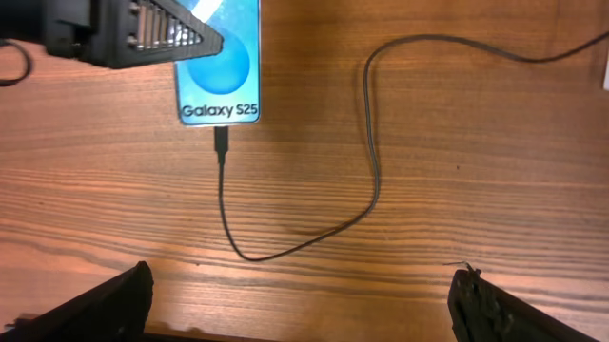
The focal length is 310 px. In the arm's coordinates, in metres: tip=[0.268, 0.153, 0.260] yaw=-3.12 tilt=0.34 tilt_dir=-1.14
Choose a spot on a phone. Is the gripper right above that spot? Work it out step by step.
Phone: pixel (216, 79)
Spot straight below the gripper: (335, 174)
Error right in the image ≈ -0.095 m
Error up in the image ≈ 0.090 m
Image right, in the arm's axes = (cos(yaw), sin(yaw)) = (cos(-3.12), sin(-3.12)) = (-1.000, -0.022)
Image up, in the arm's axes = (-sin(yaw), cos(yaw)) = (0.022, -1.000)
Move = error right × image right + error up × image up = -0.095 × (-1.000, -0.022) + 0.090 × (0.022, -1.000) = (0.097, -0.088) m
Goal = tip + move = (0.268, 0.153) + (0.097, -0.088) = (0.365, 0.065) m
Length of the move = √(0.097² + (-0.088)²) = 0.131 m
Lined up (within 0.02 m)? 0.131 ≥ 0.02, so no
